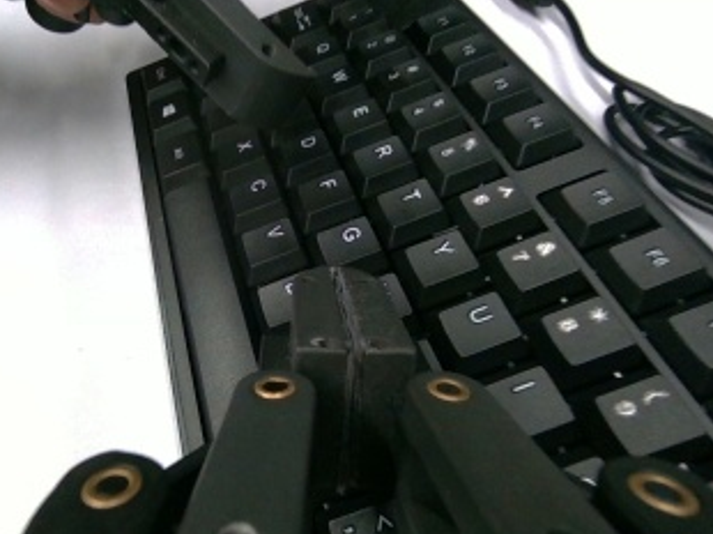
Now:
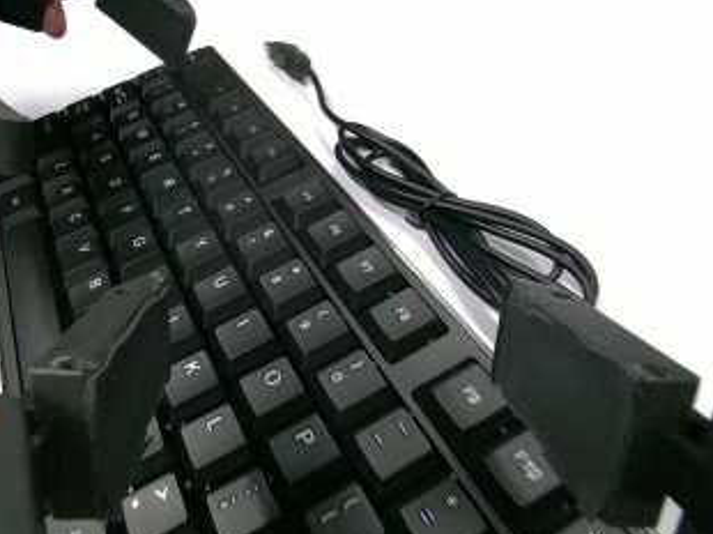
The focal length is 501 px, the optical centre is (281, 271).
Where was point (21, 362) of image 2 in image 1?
[202, 380]
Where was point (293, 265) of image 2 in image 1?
[592, 308]
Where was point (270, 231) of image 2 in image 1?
[548, 245]
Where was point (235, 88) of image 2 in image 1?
[464, 21]
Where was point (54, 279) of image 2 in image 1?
[235, 271]
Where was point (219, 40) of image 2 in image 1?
out of view
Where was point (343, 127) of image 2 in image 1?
[623, 87]
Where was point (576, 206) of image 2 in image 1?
out of view
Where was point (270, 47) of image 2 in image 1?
out of view
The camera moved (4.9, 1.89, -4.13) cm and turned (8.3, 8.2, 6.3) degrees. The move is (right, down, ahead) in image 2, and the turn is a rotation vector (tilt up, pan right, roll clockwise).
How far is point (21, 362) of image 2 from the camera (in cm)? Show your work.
In image 1: (202, 380)
Lens distortion: small
With the camera's turn undone = (202, 380) rotated by (-8.3, -8.2, -6.3) degrees = (139, 477)
Disparity in x = 139 - 21 = 118 px
Pixels from centre = 139 - 281 = -142 px
Depth = (focal length · move right - pixels from centre · move ahead) / disparity = (501 · 4.9 - (-142) · (-4.13)) / 118 = (2454.9 - 586.46) / 118 = 1868.44 / 118 = 15.8 cm
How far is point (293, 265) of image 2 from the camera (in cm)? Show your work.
In image 1: (592, 308)
Lens distortion: small
With the camera's turn undone = (592, 308) rotated by (-8.3, -8.2, -6.3) degrees = (510, 348)
Disparity in x = 510 - 293 = 217 px
Pixels from centre = 510 - 281 = 229 px
Depth = (focal length · move right - pixels from centre · move ahead) / disparity = (501 · 4.9 - 229 · (-4.13)) / 217 = (2454.9 - (-945.77)) / 217 = 3400.67 / 217 = 15.7 cm
